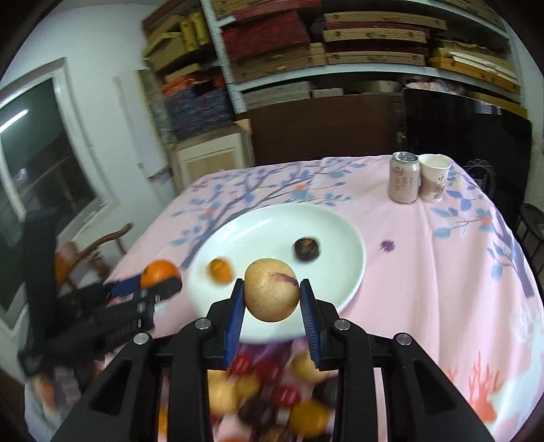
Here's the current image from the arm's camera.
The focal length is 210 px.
Query: Out of the surface at (x=136, y=215) and the tan fruit at (x=271, y=294), which is closer in?
(a) the surface at (x=136, y=215)
(b) the tan fruit at (x=271, y=294)
Result: b
Query: depth of the surface at (x=417, y=321)
(a) 13 cm
(b) 19 cm
(c) 28 cm
Result: b
Query: Relative to the camera, is the surface at (x=123, y=221) nearer than the surface at (x=275, y=369)?
(a) Yes
(b) No
Result: b
Query: In this picture, how far from the camera is the surface at (x=301, y=152)?
(a) 110 cm
(b) 53 cm
Result: a
Query: I need to know which of the surface at (x=226, y=387) and the surface at (x=160, y=110) is farther from the camera.
(a) the surface at (x=160, y=110)
(b) the surface at (x=226, y=387)
Result: a
